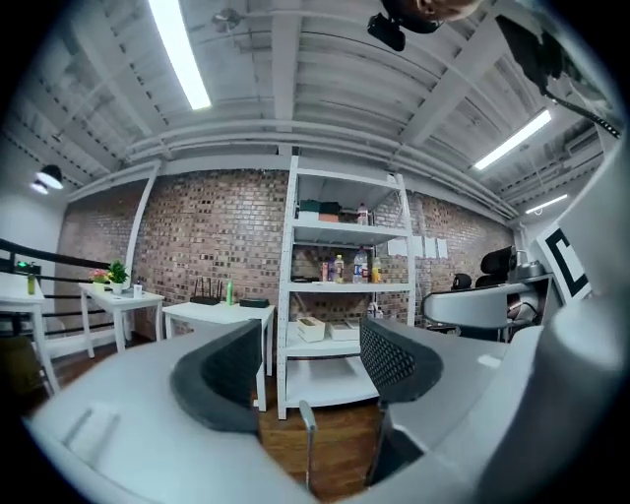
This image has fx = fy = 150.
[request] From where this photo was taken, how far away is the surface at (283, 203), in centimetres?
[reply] 164.0cm
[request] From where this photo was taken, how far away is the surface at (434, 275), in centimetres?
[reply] 179.6cm
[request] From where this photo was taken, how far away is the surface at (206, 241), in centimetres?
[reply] 143.1cm
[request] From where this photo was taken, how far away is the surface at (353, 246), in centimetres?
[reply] 163.3cm
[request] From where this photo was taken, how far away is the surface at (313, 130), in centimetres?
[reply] 158.5cm
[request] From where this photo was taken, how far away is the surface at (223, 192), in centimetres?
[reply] 156.1cm
